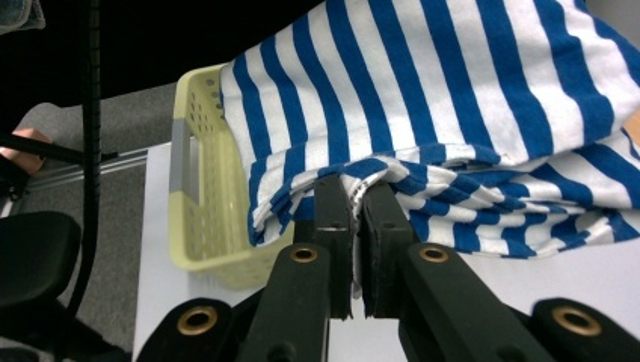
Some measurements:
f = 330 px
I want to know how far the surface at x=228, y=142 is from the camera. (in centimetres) 37.4 centimetres
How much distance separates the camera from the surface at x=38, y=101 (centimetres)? 126.8 centimetres
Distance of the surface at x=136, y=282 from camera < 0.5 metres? no
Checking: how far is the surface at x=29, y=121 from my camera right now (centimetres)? 144.8 centimetres
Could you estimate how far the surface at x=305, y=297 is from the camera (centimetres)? 5.8 centimetres
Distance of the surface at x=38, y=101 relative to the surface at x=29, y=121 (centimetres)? 26.9 centimetres
